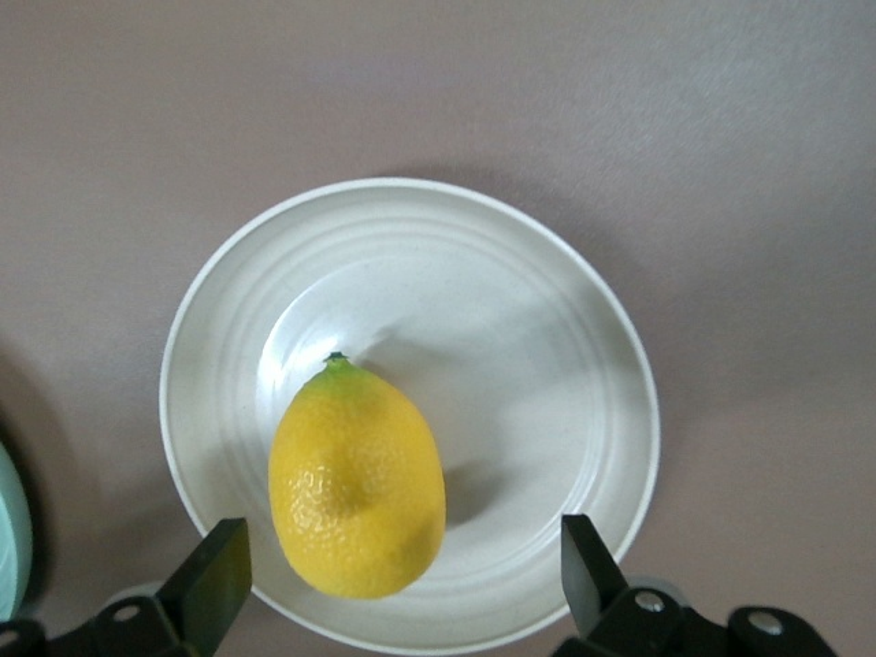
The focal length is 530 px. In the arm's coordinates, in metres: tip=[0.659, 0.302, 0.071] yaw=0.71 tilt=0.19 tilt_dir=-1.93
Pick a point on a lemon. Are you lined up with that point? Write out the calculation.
Lemon: pixel (353, 466)
Where the gripper would land: (420, 488)
Offset right in the image ≈ -0.019 m
Offset up in the image ≈ 0.013 m
Image right, in the arm's axes = (cos(yaw), sin(yaw)) = (cos(0.71), sin(0.71)) = (0.758, 0.652)
Image up, in the arm's axes = (-sin(yaw), cos(yaw)) = (-0.652, 0.758)
Move = offset right × image right + offset up × image up = -0.019 × (0.758, 0.652) + 0.013 × (-0.652, 0.758) = (-0.023, -0.003) m
New position = tip + move = (0.659, 0.302) + (-0.023, -0.003) = (0.636, 0.299) m
Distance to move = √((-0.023)² + (-0.003)²) = 0.023 m
Lined up (within 0.02 m)? 0.023 ≥ 0.02, so no
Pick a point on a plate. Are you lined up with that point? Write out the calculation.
Plate: pixel (445, 290)
Where the gripper would land: (420, 488)
Offset right in the image ≈ 0.004 m
Offset up in the image ≈ 0.064 m
Image right, in the arm's axes = (cos(yaw), sin(yaw)) = (cos(0.71), sin(0.71)) = (0.758, 0.652)
Image up, in the arm's axes = (-sin(yaw), cos(yaw)) = (-0.652, 0.758)
Move = offset right × image right + offset up × image up = 0.004 × (0.758, 0.652) + 0.064 × (-0.652, 0.758) = (-0.039, 0.051) m
New position = tip + move = (0.659, 0.302) + (-0.039, 0.051) = (0.620, 0.353) m
Distance to move = √((-0.039)² + 0.051²) = 0.064 m
Lined up (within 0.02 m)? 0.064 ≥ 0.02, so no
